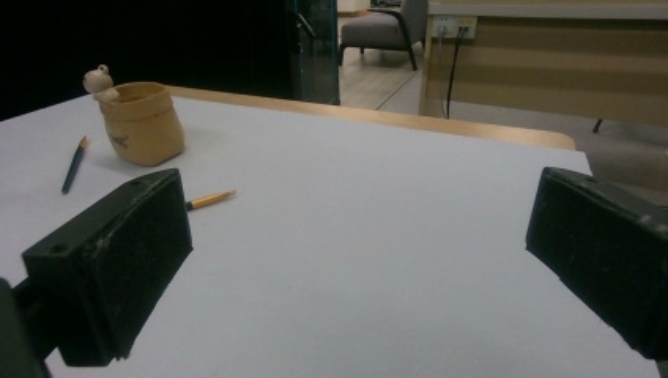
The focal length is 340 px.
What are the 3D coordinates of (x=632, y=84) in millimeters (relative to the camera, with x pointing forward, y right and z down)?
(1237, 1087, -380)

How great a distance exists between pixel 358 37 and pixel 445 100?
6.751ft

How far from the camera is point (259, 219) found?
304 mm

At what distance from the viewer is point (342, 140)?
43.1 centimetres

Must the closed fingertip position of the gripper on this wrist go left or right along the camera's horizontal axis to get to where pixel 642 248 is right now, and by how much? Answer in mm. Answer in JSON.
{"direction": "right", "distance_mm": 46}

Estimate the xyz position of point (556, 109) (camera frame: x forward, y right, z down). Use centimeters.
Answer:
(139.4, 91.6, -32.5)

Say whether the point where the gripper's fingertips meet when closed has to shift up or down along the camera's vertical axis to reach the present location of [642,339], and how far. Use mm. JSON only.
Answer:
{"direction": "down", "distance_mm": 21}

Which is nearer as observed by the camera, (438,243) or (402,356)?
(402,356)

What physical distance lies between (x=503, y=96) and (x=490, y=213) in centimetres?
137.8

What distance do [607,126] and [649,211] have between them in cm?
253.3

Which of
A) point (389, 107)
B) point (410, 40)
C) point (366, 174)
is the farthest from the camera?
point (410, 40)

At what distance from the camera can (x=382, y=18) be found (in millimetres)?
3267

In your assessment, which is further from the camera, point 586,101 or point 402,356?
point 586,101

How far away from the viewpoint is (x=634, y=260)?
6.2 centimetres

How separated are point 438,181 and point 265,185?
0.17m

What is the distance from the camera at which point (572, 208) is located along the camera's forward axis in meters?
0.07

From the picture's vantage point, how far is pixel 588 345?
0.19m

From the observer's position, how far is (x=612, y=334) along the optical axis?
0.19 metres

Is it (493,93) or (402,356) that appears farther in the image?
(493,93)

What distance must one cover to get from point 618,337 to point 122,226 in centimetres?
25.0

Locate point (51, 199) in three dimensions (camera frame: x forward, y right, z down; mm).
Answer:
(346, -287, 11)

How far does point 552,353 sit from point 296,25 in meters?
1.69

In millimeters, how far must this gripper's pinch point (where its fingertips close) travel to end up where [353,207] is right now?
201

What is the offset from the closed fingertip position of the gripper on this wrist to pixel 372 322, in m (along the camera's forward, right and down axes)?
(0.098, 0.015, 0.076)

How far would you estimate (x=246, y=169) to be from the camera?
0.38m

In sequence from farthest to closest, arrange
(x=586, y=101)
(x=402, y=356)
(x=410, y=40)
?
(x=410, y=40) → (x=586, y=101) → (x=402, y=356)

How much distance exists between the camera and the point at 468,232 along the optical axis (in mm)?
274
